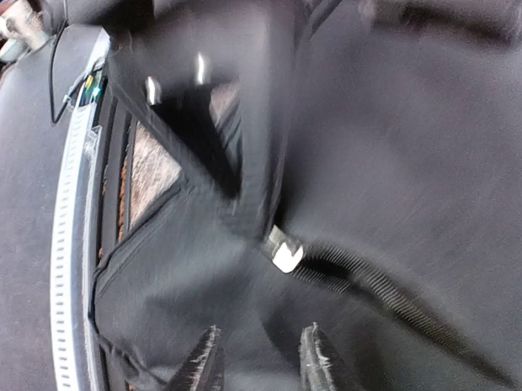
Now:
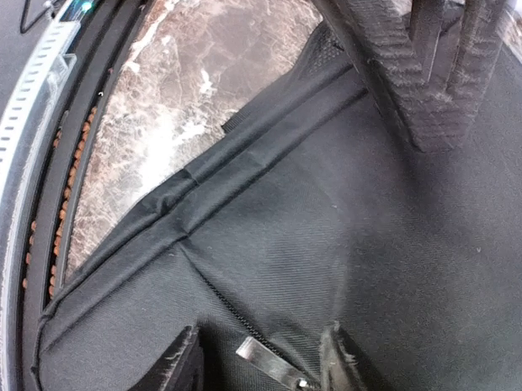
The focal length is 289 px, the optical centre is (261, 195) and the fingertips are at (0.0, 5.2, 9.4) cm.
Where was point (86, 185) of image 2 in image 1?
[133, 208]
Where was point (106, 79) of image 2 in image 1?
[128, 134]
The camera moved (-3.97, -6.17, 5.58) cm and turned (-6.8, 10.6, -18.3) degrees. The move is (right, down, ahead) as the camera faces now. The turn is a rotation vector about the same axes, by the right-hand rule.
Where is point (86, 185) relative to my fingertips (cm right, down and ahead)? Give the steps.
In image 1: (133, 208)
Lens distortion: large, but it has little effect on this depth
Without the rotation = (133, 208) rotated by (6.8, -10.6, 18.3) degrees = (70, 119)
Parallax in y = 119 - 185 = -66 px
Pixels from centre = 119 - 195 = -76 px
Depth = (focal length * move down - pixels from centre * move ahead) / parallax = (289 * (-6.17) - (-76) * 5.58) / (-66) = (-1783.13 - (-424.08)) / (-66) = -1359.05 / (-66) = 20.6 cm
Right of the camera ~ -14.3 cm
Down from the camera ~ -0.8 cm
From the fingertips = (right, down, depth) - fingertips = (-14.3, -0.8, 20.6) - (0.0, 5.2, 9.4) = (-14.3, -6.0, 11.2) cm
Would the fingertips close on that exact spot? no
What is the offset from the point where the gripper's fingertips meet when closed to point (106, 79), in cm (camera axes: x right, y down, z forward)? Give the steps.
In image 1: (128, 134)
Lens distortion: too large to triangulate
Estimated depth ~ 22.3 cm
Right of the camera ~ -14.2 cm
Down from the camera ~ -10.6 cm
From the fingertips = (right, down, depth) - fingertips = (-14.2, -10.6, 22.3) - (0.0, 5.2, 9.4) = (-14.2, -15.8, 12.9) cm
Would the fingertips close on that exact spot? no
